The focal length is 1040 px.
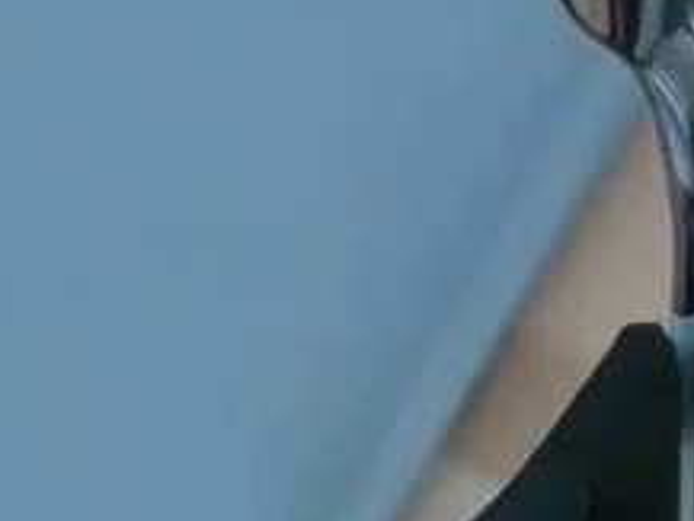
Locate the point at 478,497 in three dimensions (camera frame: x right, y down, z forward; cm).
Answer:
(3.1, 5.5, 24.1)

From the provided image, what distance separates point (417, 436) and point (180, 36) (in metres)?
0.105

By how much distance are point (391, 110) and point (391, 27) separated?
0.059ft

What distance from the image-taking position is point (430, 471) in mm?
243

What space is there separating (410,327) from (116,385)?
3.04 inches

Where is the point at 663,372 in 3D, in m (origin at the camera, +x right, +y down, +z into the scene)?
(0.028, 0.010, 0.089)

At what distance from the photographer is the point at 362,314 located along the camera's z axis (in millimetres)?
237

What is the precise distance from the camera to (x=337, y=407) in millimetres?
244

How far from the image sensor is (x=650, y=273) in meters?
0.214

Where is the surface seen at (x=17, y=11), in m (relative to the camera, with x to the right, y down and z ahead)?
(-0.074, -0.058, 0.254)

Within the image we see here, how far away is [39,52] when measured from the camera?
25.5cm

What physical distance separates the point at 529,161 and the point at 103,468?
5.20 inches

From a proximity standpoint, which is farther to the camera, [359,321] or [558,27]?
[359,321]

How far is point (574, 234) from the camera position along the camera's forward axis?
0.219 meters

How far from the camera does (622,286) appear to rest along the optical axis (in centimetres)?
21.7

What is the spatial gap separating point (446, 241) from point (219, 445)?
0.253 feet

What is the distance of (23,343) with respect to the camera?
0.895 feet

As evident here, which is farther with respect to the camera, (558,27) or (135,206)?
(135,206)

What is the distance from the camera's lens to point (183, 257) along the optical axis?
252 mm

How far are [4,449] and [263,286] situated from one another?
84mm
